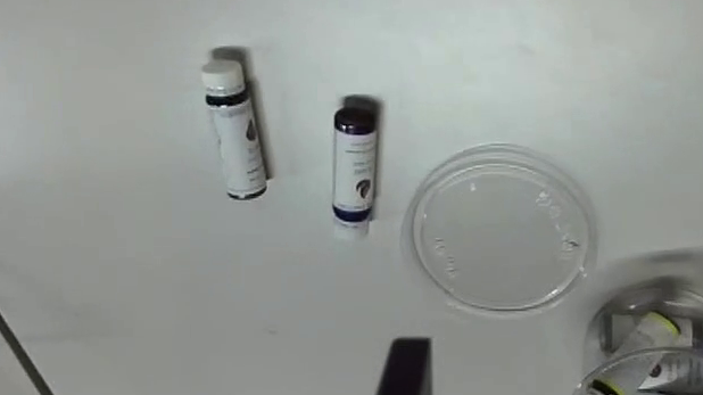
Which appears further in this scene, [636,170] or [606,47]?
[636,170]

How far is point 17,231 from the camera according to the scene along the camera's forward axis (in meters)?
0.595

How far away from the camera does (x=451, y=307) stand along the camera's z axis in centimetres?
54.5

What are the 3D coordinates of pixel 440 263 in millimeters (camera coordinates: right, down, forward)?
(57, 42, 529)

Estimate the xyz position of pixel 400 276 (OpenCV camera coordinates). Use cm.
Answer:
(3.2, 5.1, 54.2)

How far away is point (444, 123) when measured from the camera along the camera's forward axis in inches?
18.96

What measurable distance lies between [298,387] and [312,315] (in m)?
0.069

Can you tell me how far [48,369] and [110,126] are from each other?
221mm

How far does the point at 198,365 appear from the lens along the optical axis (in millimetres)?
622

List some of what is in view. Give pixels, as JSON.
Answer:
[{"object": "clear lid", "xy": [499, 236]}]

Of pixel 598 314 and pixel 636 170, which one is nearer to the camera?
pixel 636 170

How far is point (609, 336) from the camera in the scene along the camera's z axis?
1.641 feet

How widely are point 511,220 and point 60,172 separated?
0.920ft

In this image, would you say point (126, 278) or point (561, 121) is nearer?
point (561, 121)

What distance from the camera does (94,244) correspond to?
0.584 m

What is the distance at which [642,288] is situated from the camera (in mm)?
502

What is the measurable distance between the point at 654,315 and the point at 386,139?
0.191 metres

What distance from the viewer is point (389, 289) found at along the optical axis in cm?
54.9
